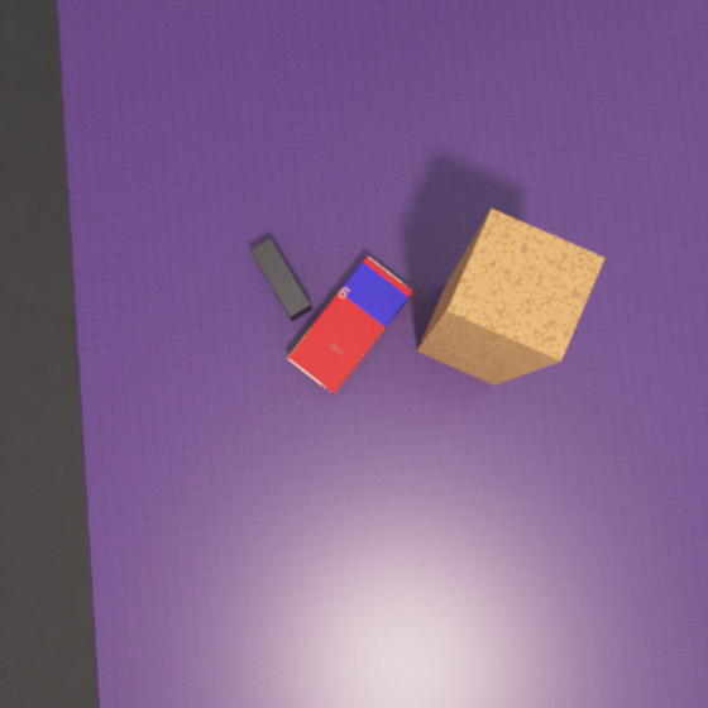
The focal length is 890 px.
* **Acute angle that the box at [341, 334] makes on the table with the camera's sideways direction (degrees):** 52
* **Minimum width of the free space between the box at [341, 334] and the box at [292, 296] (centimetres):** 1.2
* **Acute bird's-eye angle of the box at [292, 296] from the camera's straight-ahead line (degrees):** 31
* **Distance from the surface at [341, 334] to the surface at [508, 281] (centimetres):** 24.8
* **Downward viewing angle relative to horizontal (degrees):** 85
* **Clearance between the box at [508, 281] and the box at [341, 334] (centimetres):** 2.4
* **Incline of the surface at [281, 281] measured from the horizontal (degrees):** 0
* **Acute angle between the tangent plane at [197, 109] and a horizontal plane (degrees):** 0
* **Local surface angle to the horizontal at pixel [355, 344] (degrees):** 0
